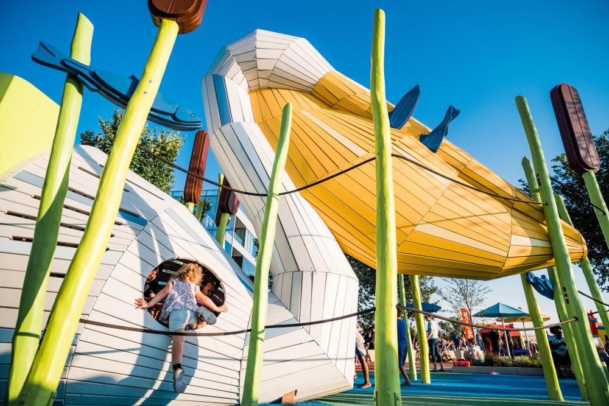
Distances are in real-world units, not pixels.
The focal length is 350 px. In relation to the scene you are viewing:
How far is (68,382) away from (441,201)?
157 inches

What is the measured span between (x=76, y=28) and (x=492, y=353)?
19.7 metres

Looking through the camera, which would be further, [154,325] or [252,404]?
[154,325]

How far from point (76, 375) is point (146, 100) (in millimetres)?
2188

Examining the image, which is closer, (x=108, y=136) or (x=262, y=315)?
(x=262, y=315)

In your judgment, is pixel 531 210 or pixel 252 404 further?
pixel 531 210

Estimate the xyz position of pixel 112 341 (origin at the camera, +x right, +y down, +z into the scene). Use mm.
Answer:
(-1570, 1135, 2850)

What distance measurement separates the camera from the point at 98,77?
2066mm

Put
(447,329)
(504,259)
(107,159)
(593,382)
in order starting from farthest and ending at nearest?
(447,329)
(504,259)
(593,382)
(107,159)

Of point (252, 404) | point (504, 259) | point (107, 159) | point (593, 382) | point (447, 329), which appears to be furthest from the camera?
point (447, 329)

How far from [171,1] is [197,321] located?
2.67m

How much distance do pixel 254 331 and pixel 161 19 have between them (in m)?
2.14

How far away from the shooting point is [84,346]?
2.72m

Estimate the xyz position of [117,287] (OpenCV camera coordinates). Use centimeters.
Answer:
(-160, 73, 300)

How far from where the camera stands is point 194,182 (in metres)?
6.54

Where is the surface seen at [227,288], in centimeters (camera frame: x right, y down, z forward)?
(-84, 94, 382)

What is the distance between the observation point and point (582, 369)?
9.98 ft

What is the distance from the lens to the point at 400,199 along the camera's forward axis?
13.8 feet

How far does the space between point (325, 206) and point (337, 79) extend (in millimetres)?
2259

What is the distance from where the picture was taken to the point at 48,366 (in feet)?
4.50

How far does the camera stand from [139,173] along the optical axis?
13727mm

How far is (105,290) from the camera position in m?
2.91

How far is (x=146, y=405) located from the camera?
2.93 meters
